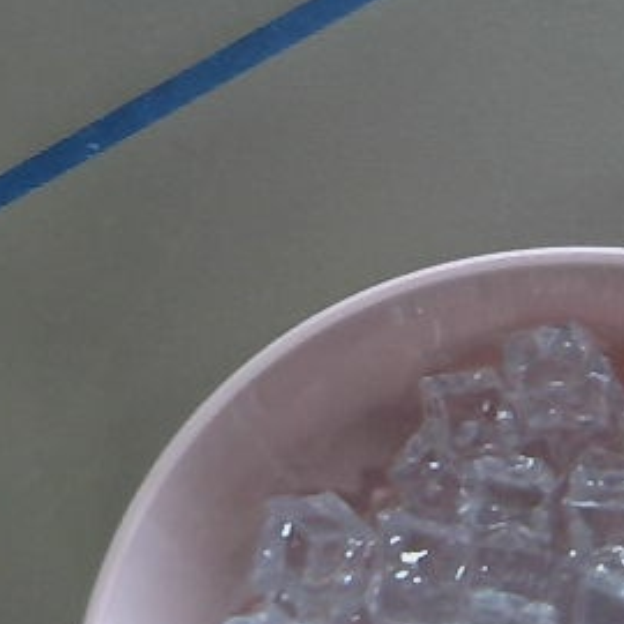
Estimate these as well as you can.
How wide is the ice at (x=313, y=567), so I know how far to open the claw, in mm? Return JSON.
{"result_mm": 27}
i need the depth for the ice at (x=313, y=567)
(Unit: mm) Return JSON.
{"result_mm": 262}
